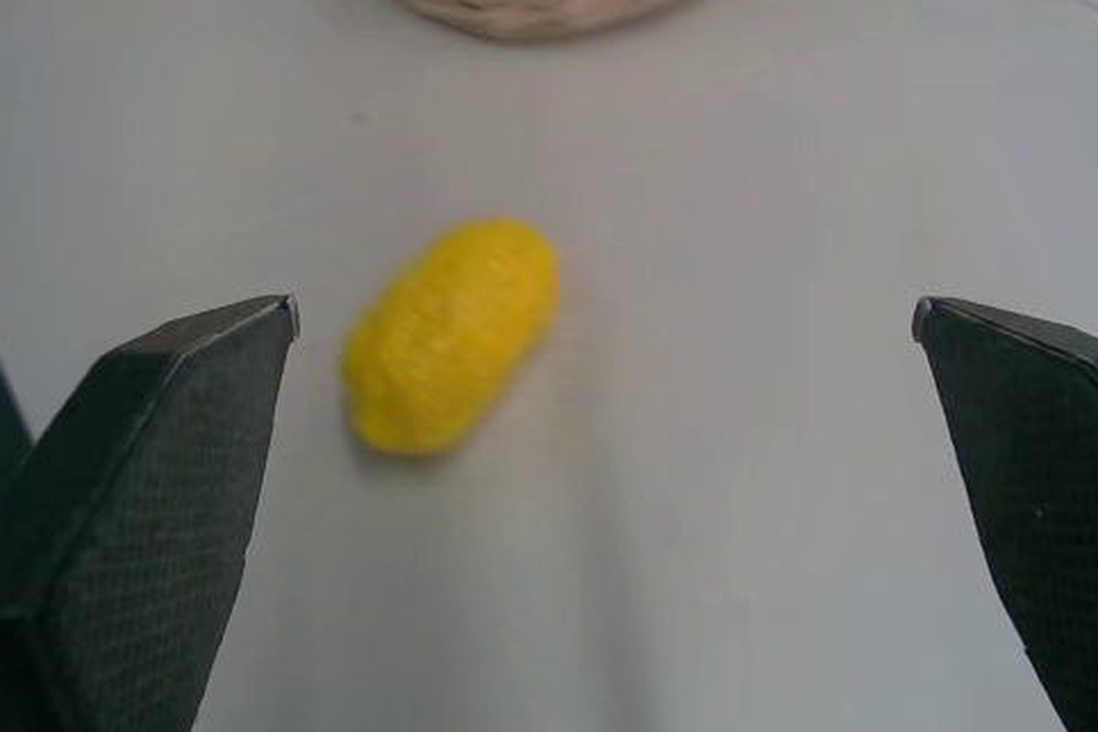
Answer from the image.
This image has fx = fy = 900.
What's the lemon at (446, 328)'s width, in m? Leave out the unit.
0.042
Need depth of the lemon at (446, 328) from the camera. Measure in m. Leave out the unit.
0.238
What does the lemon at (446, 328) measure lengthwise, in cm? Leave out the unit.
7.7
